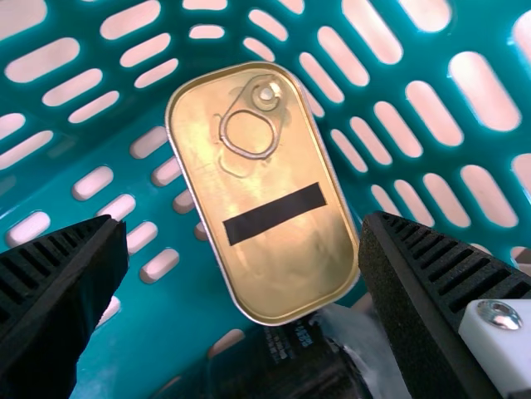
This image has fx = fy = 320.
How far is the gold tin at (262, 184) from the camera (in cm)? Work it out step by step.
True size: about 10.2 cm
Edges: (219, 70), (311, 311)
Size in pixels = sqrt((311 - 219)^2 + (311 - 70)^2) = 258 px
Depth = focal length * true size / size in pixels = 320 * 10.2 / 258 = 12.7 cm
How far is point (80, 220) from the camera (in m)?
0.161
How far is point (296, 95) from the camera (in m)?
0.134
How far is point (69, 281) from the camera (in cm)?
8.0
